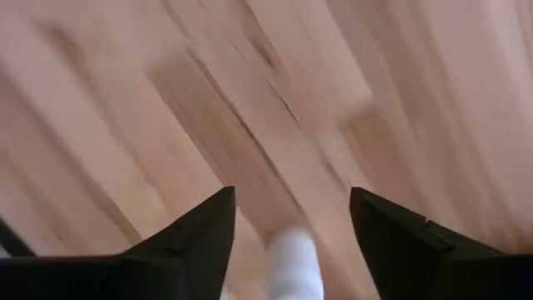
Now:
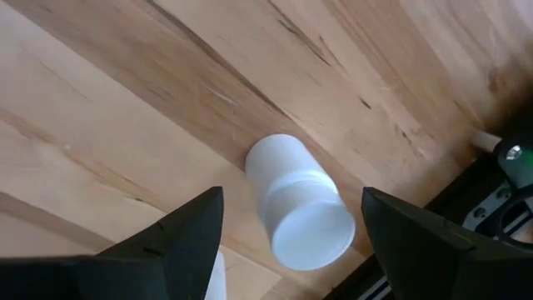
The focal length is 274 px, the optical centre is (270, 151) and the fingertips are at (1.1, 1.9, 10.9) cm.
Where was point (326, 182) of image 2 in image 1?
[318, 287]
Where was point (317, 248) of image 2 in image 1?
out of view
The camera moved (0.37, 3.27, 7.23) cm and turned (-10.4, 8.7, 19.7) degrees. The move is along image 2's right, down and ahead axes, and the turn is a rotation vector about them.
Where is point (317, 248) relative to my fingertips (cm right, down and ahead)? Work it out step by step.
In image 1: out of view, so can't triangulate
Estimated depth ≈ 11.1 cm
Right of the camera = (x − centre x) × depth / focal length = (317 − 270) × 11.1 / 274 = 1.9 cm
Down from the camera = (y − centre y) × depth / focal length = (248 − 151) × 11.1 / 274 = 3.9 cm
From the fingertips = (right, down, depth) − fingertips = (1.9, 3.9, 11.1) − (1.1, 1.9, 10.9) = (0.8, 2.0, 0.2) cm
Between the fingers? no
